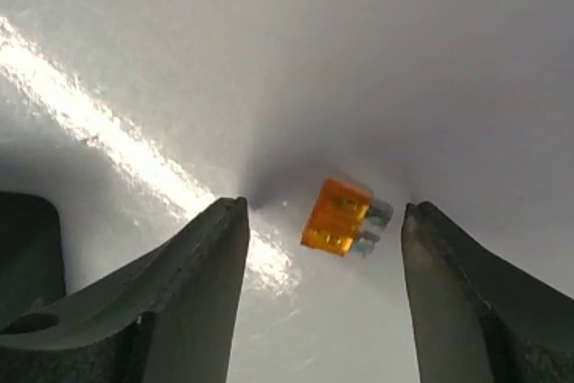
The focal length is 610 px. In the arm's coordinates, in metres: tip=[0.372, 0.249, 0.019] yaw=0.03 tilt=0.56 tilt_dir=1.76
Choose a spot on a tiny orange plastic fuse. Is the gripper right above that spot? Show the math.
Tiny orange plastic fuse: at (343, 204)
Spot straight below the gripper: (314, 208)
Error right in the picture ≈ 0.007 m
Error up in the picture ≈ 0.001 m
Picture right, in the arm's axes = (cos(yaw), sin(yaw)) = (cos(0.03), sin(0.03)) = (1.000, 0.030)
Picture up, in the arm's axes = (-sin(yaw), cos(yaw)) = (-0.030, 1.000)
Move = error right × picture right + error up × picture up = 0.007 × (1.000, 0.030) + 0.001 × (-0.030, 1.000) = (0.007, 0.001) m
Goal = tip + move = (0.372, 0.249) + (0.007, 0.001) = (0.379, 0.250) m
Length of the move = √(0.007² + 0.001²) = 0.007 m
Lined up (within 0.02 m)? 0.007 < 0.02, so yes
